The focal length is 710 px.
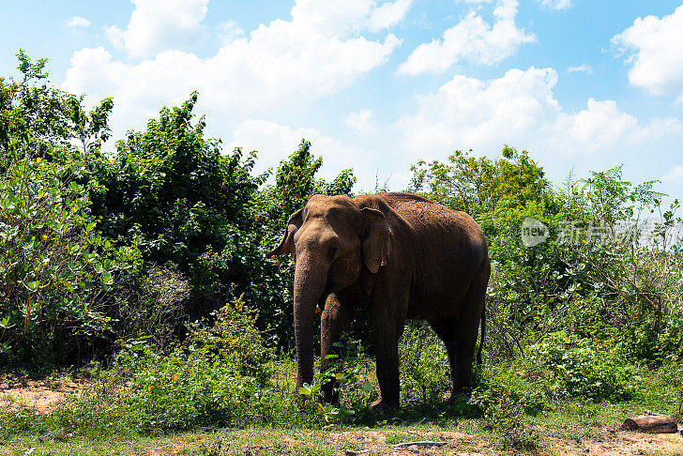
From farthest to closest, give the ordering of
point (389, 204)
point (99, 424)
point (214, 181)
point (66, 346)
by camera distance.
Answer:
1. point (214, 181)
2. point (66, 346)
3. point (389, 204)
4. point (99, 424)

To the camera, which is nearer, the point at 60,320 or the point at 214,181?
the point at 60,320

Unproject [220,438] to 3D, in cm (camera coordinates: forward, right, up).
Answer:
(691, -118, -205)

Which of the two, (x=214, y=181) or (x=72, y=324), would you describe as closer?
(x=72, y=324)

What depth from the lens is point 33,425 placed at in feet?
25.3

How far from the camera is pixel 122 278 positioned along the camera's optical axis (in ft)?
38.8

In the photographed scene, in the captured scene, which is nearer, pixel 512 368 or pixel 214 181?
pixel 512 368

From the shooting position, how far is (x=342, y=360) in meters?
7.97

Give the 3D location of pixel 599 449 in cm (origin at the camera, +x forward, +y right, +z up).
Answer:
(714, 262, -225)

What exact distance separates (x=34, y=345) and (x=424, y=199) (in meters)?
6.47

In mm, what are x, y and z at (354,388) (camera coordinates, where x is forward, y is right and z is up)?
(8137, 146, -1848)

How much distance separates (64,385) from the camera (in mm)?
10513

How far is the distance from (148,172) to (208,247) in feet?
6.41

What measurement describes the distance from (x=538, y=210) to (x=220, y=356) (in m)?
7.28

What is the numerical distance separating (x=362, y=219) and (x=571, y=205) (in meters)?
7.87

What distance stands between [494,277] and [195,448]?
26.2 feet

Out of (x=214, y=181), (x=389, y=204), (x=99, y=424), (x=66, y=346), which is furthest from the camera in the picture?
(x=214, y=181)

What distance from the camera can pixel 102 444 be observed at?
23.1ft

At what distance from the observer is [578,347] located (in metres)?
10.9

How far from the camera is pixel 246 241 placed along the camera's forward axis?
45.3 ft

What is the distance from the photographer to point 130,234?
13170 millimetres

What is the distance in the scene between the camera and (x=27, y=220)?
10291mm

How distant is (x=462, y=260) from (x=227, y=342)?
356 centimetres
